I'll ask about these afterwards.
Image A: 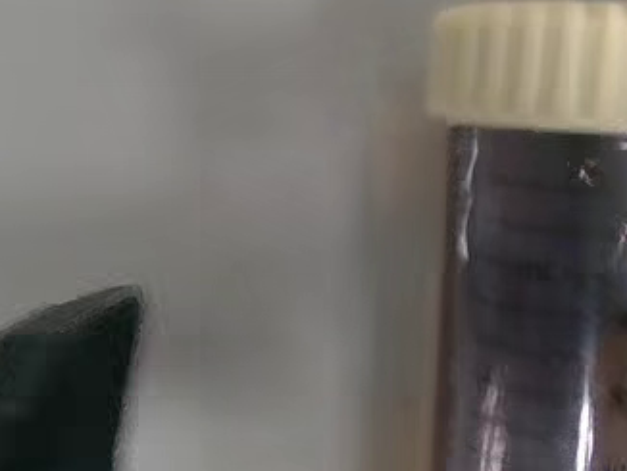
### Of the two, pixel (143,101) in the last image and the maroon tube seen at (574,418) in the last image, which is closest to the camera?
maroon tube seen at (574,418) in the last image

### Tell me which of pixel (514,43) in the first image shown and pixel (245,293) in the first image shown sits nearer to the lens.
pixel (514,43) in the first image shown

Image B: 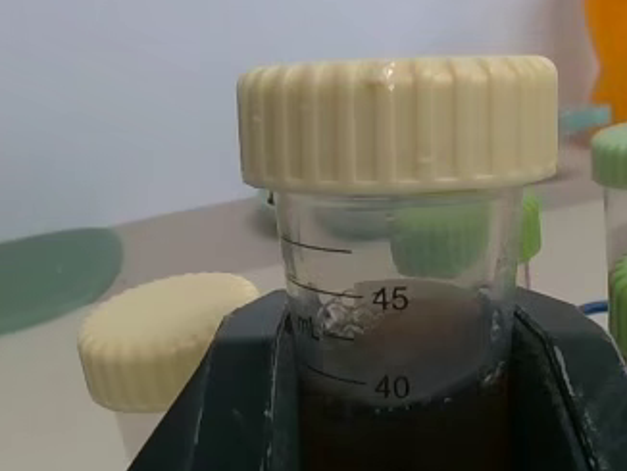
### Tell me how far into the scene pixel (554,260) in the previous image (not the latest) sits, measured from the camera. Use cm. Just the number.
7.7

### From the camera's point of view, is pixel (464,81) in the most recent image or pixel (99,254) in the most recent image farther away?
pixel (99,254) in the most recent image

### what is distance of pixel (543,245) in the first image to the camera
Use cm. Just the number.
7.7

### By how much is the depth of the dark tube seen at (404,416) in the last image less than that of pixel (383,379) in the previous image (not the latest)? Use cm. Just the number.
3.3

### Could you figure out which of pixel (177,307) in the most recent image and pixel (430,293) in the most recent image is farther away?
pixel (177,307) in the most recent image

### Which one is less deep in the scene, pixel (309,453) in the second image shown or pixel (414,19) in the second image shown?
pixel (309,453) in the second image shown

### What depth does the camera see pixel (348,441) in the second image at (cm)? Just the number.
8.0

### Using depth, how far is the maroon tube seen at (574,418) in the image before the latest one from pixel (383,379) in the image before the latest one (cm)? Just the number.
3.6

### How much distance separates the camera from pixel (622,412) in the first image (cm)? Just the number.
7.9

